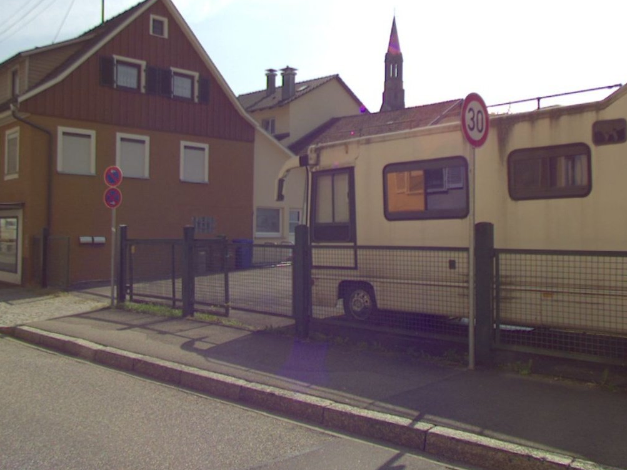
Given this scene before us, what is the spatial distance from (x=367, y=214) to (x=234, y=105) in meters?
15.0

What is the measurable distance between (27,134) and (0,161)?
2.45m

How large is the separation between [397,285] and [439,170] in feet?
5.72

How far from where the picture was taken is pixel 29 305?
567 inches

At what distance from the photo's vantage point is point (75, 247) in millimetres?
19246

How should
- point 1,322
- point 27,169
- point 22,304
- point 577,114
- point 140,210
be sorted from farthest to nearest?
1. point 140,210
2. point 27,169
3. point 22,304
4. point 1,322
5. point 577,114

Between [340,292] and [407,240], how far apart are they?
1.73 m

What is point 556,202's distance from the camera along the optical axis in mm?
7497

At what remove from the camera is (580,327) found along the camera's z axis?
292 inches

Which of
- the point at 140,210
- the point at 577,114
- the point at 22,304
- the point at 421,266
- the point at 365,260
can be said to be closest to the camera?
the point at 577,114

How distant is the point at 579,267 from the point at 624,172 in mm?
1156

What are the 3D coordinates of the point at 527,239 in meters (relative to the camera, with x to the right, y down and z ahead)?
(2.64, 0.05, 7.76)

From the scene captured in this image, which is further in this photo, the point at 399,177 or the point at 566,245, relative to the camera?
the point at 399,177

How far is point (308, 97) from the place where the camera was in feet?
129

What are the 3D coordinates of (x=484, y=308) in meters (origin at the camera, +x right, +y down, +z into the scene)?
(1.87, 0.78, 6.90)

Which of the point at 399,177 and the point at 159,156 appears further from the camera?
the point at 159,156

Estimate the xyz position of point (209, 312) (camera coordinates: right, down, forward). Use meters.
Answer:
(-1.82, 1.31, 10.89)

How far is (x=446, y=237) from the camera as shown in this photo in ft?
28.1

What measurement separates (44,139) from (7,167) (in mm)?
2098

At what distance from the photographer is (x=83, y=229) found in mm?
19357

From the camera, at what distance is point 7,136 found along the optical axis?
19.6 m

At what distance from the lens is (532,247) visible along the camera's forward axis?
7731 millimetres

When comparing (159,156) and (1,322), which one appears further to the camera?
(159,156)
